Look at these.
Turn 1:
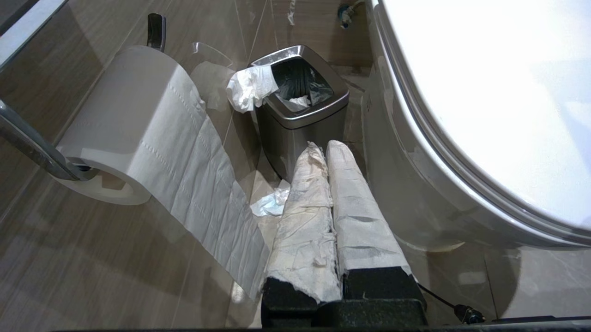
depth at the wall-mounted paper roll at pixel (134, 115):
19.3 centimetres
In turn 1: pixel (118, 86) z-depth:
19.9 centimetres
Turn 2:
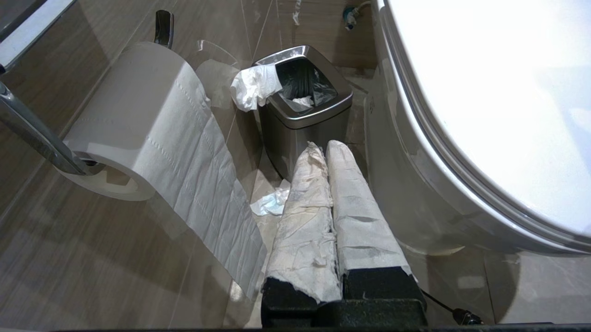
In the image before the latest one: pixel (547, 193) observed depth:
36.3 centimetres
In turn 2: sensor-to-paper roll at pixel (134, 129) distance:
18.7 centimetres
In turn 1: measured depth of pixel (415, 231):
63.2 centimetres
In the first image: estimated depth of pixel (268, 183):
90.5 centimetres
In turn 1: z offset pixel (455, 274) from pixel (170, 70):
45.7 centimetres
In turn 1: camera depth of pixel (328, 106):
63.3 centimetres
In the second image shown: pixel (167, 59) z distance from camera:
22.1 centimetres
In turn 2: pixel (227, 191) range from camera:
33.5 centimetres
